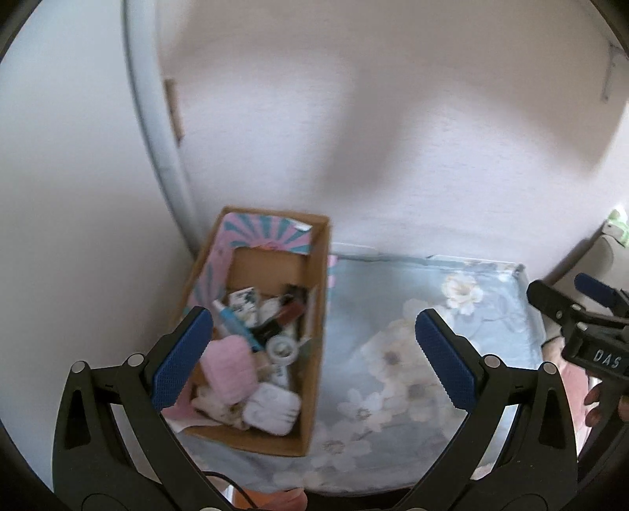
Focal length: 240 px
How far away does the white moulded case sit from the point where this was shot in cm?

24.4 cm.

Please tell me the depth of point (475, 190) as seen from the camera. Answer in cm.

28.0 cm.

Which of the white wall at (393, 117) and point (380, 333) is at the front, depth-wise?

The white wall at (393, 117).

